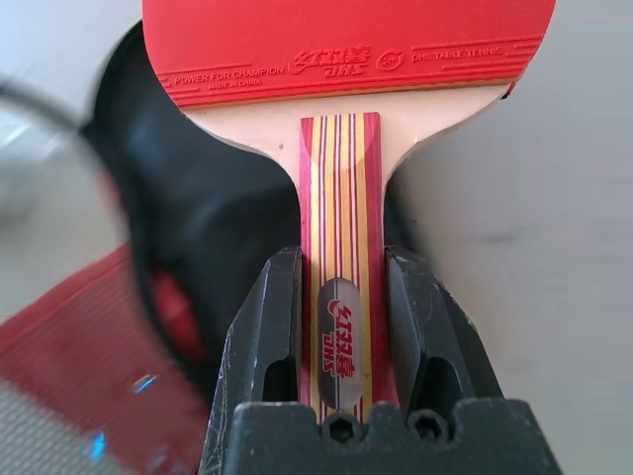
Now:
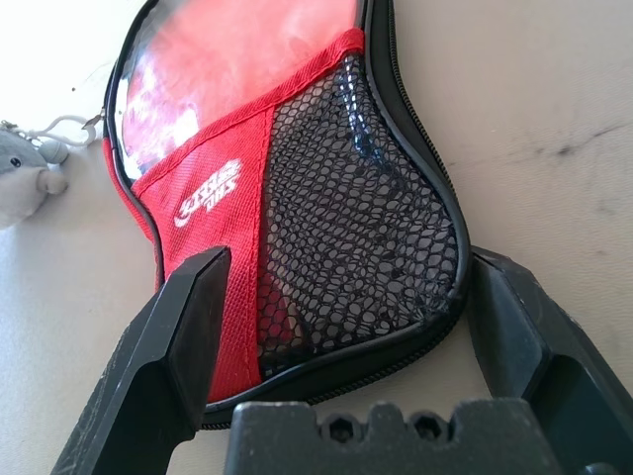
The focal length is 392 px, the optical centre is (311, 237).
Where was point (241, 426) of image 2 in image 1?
on the gripper
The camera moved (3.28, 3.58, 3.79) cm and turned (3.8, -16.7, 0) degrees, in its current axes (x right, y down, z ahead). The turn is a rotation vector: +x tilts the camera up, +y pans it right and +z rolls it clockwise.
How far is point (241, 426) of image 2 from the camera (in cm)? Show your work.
Match in image 1: it moves with the camera, so can't triangulate
Depth by eye ≈ 5.9 cm
